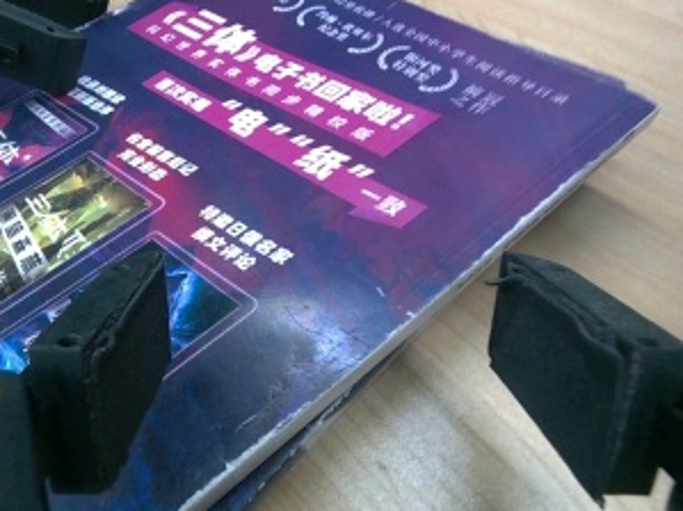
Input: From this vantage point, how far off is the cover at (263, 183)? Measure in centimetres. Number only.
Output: 13.9
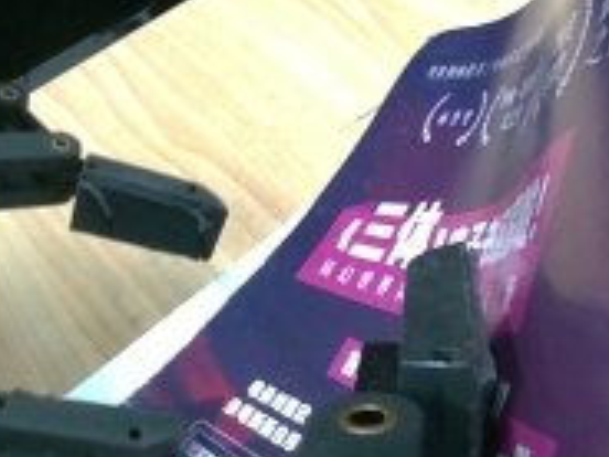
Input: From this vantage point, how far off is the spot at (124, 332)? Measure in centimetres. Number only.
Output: 26.0
